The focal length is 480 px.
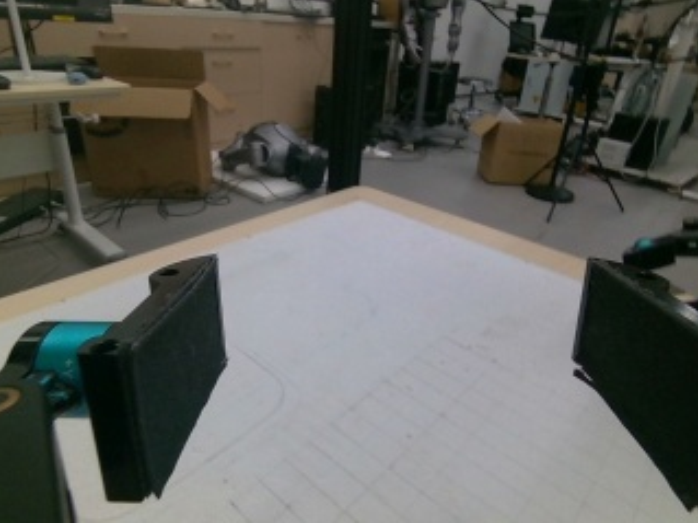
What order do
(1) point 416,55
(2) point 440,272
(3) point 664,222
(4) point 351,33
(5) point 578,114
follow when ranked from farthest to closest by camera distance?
(1) point 416,55
(5) point 578,114
(3) point 664,222
(4) point 351,33
(2) point 440,272

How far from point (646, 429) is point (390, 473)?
225mm

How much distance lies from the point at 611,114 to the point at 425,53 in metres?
1.360

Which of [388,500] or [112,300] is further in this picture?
[112,300]

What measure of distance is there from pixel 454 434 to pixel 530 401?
0.229 ft

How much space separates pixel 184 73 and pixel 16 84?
1065mm

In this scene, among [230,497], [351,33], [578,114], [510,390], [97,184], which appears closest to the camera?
[230,497]

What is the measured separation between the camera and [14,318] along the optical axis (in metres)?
0.387

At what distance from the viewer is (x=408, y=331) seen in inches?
16.01

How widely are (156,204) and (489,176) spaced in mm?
1867

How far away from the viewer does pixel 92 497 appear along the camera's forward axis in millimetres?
255

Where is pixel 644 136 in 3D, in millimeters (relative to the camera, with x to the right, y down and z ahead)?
(1878, -793, 2981)

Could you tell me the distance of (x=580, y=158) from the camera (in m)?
2.969

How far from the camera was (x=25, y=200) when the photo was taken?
6.792 ft

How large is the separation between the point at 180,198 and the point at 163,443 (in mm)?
2421

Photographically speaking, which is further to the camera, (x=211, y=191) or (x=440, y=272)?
(x=211, y=191)

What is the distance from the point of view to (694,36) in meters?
3.089

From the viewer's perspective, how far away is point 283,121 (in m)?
3.144

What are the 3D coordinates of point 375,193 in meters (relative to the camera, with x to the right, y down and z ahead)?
(0.042, -0.108, 0.754)

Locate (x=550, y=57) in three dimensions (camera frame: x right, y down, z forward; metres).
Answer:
(1.477, -1.493, 3.449)

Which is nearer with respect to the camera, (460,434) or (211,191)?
(460,434)

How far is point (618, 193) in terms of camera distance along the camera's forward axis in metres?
2.801

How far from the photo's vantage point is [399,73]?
3.749 meters
